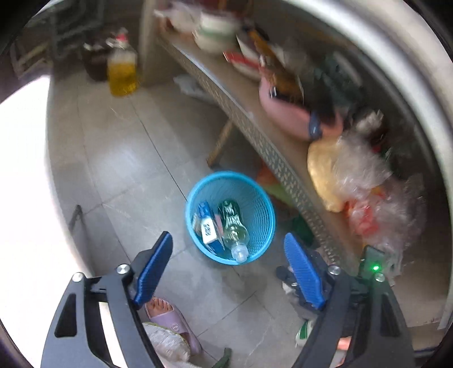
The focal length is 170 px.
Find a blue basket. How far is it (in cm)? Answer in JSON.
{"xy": [222, 185], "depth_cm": 49.9}
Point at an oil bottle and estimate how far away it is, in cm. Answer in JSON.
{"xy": [121, 64], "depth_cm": 55.6}
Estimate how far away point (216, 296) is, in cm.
52.9
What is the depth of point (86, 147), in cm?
55.3
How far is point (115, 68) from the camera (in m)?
0.559
